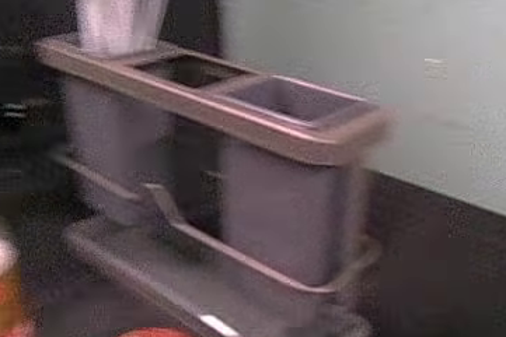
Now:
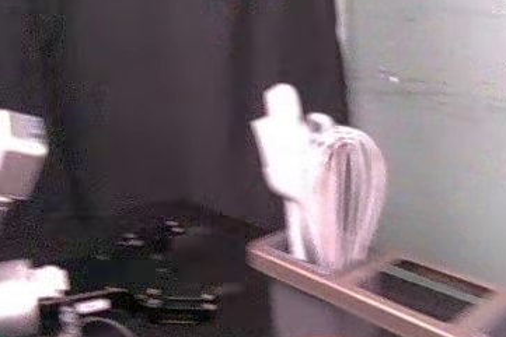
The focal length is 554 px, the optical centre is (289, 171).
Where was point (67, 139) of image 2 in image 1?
out of view
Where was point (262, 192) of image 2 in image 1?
hidden
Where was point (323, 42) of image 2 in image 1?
out of view
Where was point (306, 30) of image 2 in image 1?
out of view
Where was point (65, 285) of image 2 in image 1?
out of view
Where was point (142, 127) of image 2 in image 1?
out of view
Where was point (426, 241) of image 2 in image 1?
hidden
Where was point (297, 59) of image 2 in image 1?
out of view
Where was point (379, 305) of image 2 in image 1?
[144, 79]
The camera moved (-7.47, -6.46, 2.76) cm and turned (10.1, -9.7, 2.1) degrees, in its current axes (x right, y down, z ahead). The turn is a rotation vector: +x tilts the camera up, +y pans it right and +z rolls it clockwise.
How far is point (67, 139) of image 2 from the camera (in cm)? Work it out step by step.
Same point in image 1: out of view, so can't triangulate
Estimated depth: about 83.0 cm
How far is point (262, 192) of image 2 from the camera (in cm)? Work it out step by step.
Same point in image 1: hidden, so can't triangulate
Estimated depth: about 102.3 cm
